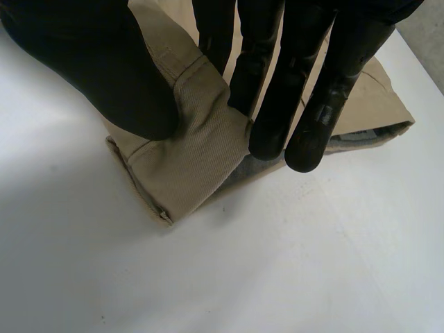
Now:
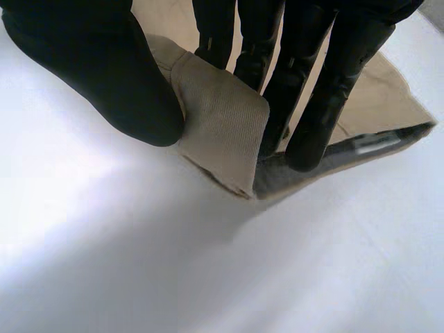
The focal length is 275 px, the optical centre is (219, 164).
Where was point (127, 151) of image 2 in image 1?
[65, 92]
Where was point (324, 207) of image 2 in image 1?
[297, 190]
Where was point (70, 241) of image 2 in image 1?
out of view
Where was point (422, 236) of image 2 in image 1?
[390, 233]
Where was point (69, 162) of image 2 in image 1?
out of view
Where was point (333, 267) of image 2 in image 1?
[303, 258]
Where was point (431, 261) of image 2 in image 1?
[397, 258]
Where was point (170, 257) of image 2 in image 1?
[106, 232]
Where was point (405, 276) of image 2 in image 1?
[373, 273]
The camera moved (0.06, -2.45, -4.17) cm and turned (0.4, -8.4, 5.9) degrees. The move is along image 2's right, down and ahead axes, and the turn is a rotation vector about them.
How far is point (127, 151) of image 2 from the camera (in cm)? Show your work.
Match in image 1: (65, 92)
Lens distortion: small
Without the rotation = (65, 92) rotated by (-0.4, 8.4, -5.9) degrees = (109, 112)
Disparity in y = 112 - 151 = -39 px
Pixels from centre = 112 - 164 = -52 px
Depth = (focal length * move down - pixels from centre * move ahead) / disparity = (275 * (-2.45) - (-52) * (-4.17)) / (-39) = (-673.75 - 216.84) / (-39) = -890.59 / (-39) = 22.8 cm
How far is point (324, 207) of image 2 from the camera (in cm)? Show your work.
Match in image 1: (297, 190)
Lens distortion: small
Without the rotation = (297, 190) rotated by (-0.4, 8.4, -5.9) degrees = (345, 183)
Disparity in y = 183 - 207 = -24 px
Pixels from centre = 183 - 164 = 19 px
Depth = (focal length * move down - pixels from centre * move ahead) / disparity = (275 * (-2.45) - 19 * (-4.17)) / (-24) = (-673.75 - (-79.23)) / (-24) = -594.52 / (-24) = 24.8 cm
